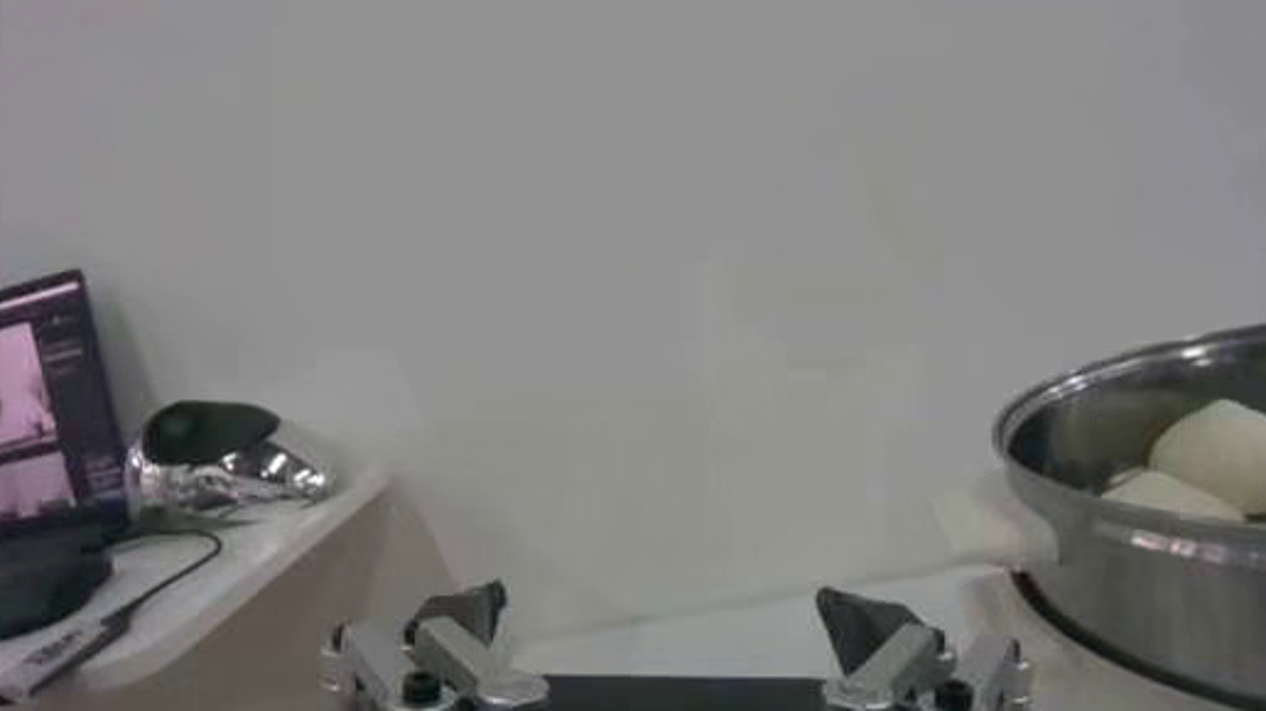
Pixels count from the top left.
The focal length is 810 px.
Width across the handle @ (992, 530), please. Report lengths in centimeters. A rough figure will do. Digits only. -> 4
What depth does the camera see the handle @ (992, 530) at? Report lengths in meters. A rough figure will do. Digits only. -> 0.37
